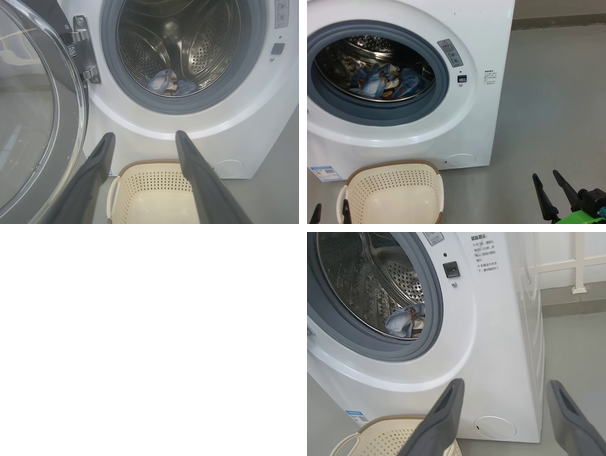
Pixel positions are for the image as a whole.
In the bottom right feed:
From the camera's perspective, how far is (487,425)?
494 millimetres

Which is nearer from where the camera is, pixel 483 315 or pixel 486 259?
pixel 486 259

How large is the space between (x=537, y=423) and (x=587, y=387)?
274 millimetres

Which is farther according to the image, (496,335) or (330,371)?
(330,371)

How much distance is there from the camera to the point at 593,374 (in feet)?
2.03

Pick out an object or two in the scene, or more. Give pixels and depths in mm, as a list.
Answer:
- white railing (579, 246): 914 mm

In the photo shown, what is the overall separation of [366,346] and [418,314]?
0.495 feet

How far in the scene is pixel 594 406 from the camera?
0.52m

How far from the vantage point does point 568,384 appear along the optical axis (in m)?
0.62

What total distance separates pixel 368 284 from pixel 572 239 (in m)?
0.92

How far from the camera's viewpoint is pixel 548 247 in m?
1.01

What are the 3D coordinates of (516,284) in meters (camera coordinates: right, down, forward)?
(0.086, -0.087, 0.296)

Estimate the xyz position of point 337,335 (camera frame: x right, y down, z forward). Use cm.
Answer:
(-25.7, -1.8, 51.3)

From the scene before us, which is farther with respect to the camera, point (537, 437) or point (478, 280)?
point (537, 437)

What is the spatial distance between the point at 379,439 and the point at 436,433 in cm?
61.5

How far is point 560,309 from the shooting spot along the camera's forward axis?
1000 mm

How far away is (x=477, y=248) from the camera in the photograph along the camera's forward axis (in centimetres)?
27.9

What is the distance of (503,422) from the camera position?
46.6cm
